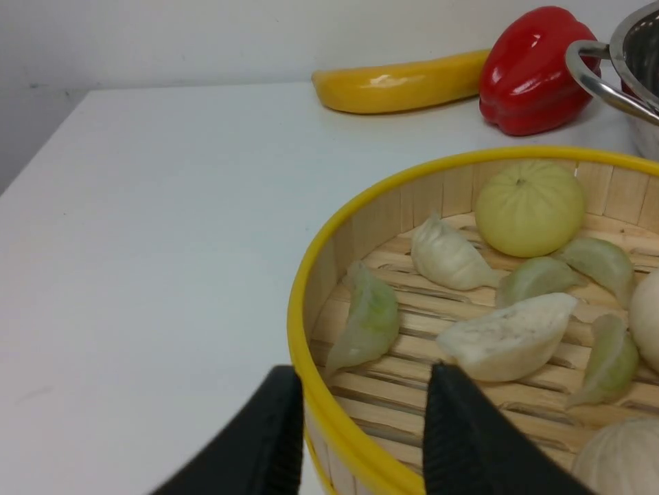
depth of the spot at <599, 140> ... 43.7 centimeters
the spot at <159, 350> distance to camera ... 29.9 centimeters
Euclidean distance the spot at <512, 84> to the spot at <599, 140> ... 8.1 centimeters
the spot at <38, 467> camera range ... 25.3 centimeters
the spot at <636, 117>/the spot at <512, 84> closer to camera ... the spot at <636, 117>
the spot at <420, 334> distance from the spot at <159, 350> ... 12.5 centimeters
